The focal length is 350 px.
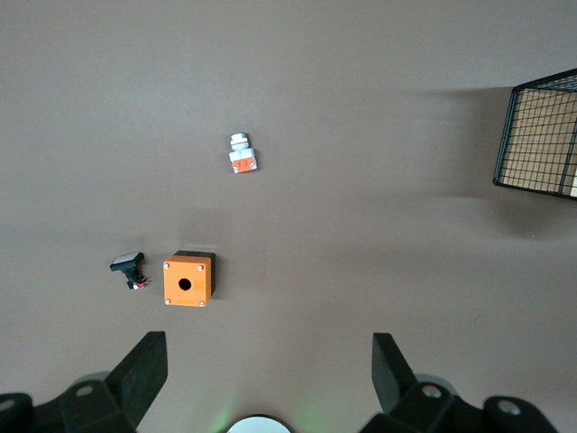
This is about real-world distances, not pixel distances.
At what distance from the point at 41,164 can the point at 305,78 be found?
48.6 cm

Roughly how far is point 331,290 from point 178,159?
0.36 metres

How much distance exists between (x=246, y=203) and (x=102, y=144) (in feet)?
0.88

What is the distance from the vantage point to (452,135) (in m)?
0.57

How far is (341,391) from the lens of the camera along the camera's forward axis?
68.2 cm

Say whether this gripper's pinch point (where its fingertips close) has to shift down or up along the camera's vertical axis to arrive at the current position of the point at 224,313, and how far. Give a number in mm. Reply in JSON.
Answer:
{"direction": "down", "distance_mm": 113}

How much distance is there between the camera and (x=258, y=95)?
57.3cm

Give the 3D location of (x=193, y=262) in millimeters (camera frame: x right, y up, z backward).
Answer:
(-164, -70, -584)

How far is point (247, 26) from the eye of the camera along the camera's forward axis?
55.2 cm

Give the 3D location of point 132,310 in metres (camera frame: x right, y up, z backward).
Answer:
(-0.305, -0.173, -0.665)

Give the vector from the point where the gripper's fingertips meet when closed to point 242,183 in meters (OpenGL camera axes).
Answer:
(-0.073, 0.126, -0.441)

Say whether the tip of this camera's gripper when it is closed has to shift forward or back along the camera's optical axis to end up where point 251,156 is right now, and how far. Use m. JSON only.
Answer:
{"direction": "forward", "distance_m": 0.404}

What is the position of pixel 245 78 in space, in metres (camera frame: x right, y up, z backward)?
(-0.075, 0.231, -0.568)

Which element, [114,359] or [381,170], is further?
[114,359]

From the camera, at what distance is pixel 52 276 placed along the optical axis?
0.66 m

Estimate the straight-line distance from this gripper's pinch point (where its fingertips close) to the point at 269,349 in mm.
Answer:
540

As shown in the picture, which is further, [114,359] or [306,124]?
[114,359]

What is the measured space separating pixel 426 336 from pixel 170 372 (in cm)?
50.2

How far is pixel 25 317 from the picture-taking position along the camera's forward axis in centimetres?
67.7

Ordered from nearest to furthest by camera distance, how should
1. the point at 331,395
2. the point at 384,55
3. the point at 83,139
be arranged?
the point at 384,55, the point at 83,139, the point at 331,395

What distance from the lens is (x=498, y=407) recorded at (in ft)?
0.32

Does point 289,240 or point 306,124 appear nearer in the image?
point 306,124

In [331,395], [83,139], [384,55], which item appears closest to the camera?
[384,55]

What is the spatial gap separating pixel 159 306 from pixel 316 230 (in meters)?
0.33

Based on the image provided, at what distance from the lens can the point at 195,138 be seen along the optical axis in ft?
1.94

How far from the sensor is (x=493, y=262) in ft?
2.02

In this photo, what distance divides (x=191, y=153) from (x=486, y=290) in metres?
0.58
